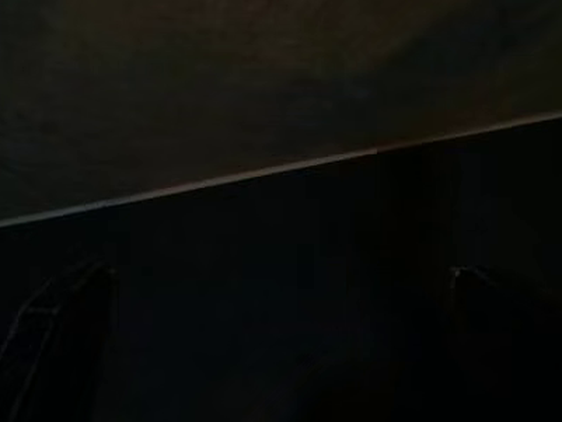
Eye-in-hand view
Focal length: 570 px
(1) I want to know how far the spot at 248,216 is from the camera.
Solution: 73 centimeters
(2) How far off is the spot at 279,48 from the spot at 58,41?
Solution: 15 centimeters
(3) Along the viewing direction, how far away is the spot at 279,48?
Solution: 39 centimeters
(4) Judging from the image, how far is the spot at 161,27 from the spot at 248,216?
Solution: 41 centimeters
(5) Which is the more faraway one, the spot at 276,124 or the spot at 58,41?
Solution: the spot at 276,124
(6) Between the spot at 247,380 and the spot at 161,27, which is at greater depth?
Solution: the spot at 247,380
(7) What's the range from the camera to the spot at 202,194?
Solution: 73 centimeters
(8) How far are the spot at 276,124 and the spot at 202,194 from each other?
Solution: 22 centimeters
